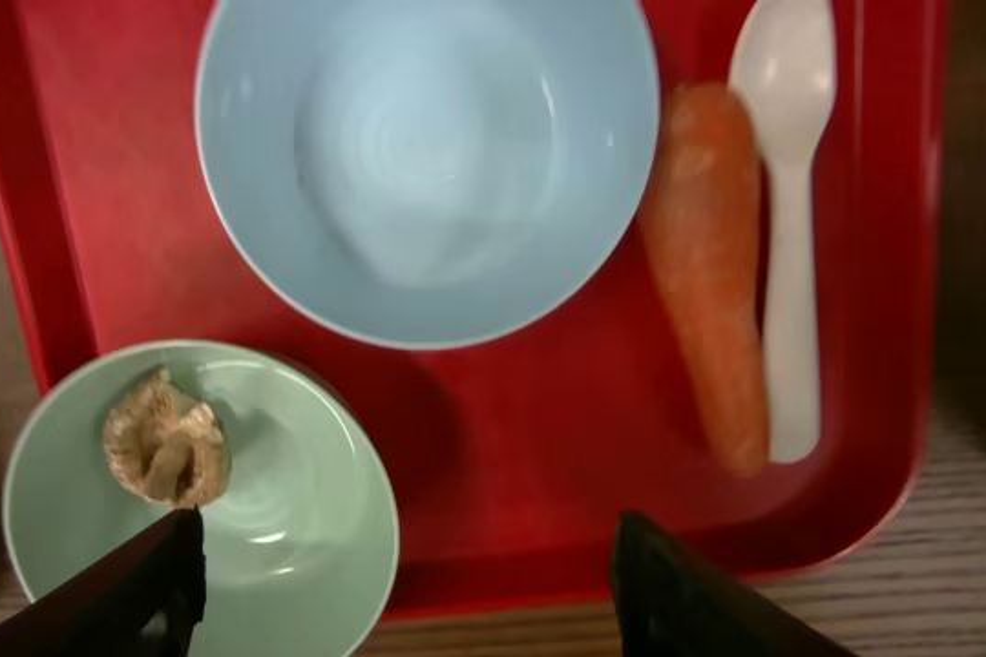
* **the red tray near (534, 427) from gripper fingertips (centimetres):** 12.9
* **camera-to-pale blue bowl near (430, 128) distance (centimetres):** 19.4
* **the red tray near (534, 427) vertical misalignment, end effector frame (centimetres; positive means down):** 5.5
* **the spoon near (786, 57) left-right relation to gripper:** right
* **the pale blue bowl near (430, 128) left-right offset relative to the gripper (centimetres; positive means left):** -0.6
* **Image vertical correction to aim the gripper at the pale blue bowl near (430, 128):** up
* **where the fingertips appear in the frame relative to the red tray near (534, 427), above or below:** below
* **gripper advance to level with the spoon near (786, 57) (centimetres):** 12.8
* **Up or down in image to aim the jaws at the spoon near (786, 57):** up
